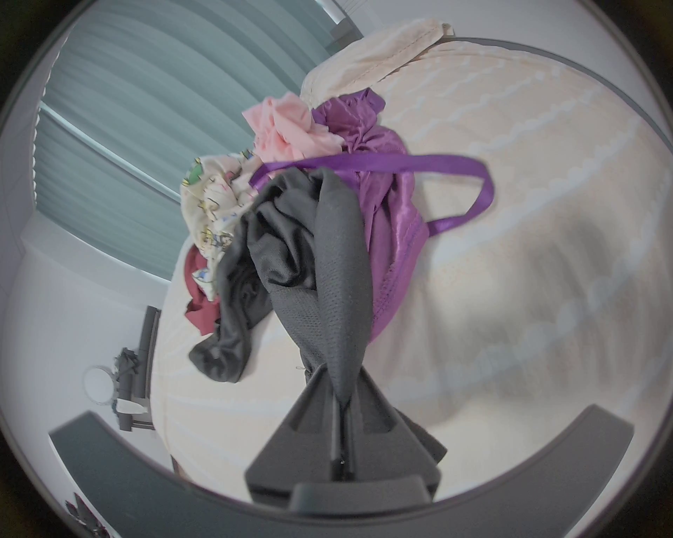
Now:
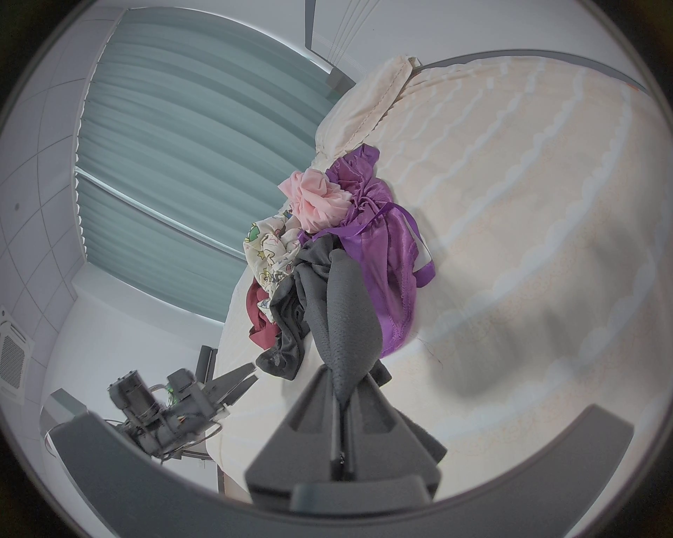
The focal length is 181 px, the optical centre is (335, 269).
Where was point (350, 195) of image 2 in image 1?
[342, 140]
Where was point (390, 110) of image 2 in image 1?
[404, 68]
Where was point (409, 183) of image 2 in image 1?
[432, 141]
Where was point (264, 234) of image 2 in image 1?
[210, 177]
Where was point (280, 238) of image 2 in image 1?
[231, 183]
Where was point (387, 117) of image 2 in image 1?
[399, 73]
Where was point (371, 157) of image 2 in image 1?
[374, 105]
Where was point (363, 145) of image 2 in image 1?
[367, 89]
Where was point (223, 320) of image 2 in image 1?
[168, 279]
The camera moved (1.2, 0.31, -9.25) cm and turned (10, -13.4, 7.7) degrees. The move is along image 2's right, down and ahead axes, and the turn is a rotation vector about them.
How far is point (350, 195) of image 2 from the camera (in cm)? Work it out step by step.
Same point in image 1: (342, 140)
Lens distortion: too large to triangulate
Depth ≈ 31.6 cm
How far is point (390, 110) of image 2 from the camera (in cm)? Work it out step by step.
Same point in image 1: (404, 68)
Lens distortion: too large to triangulate
Depth ≈ 42.2 cm
